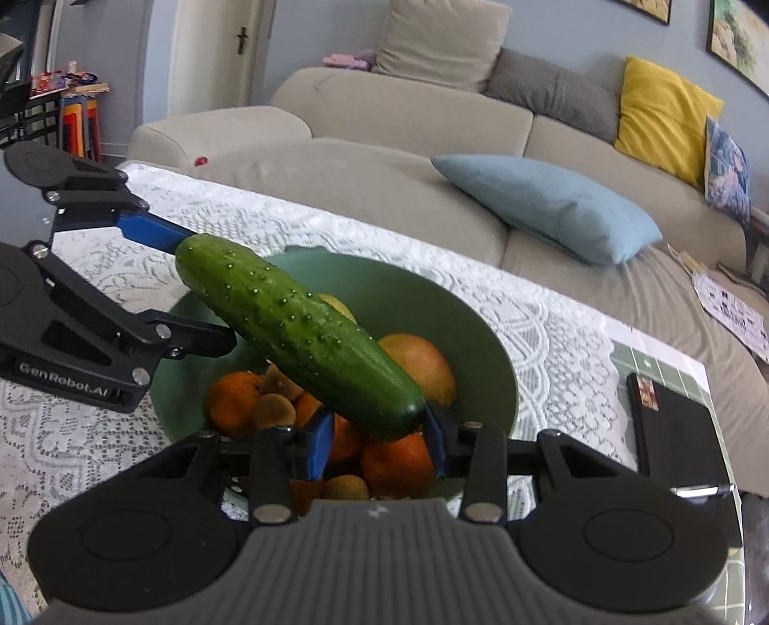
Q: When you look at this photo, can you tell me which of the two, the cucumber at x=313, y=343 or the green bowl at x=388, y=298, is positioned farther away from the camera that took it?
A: the green bowl
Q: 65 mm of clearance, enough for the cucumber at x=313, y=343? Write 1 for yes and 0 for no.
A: 1
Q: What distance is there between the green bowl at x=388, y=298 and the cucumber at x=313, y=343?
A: 12.8 cm
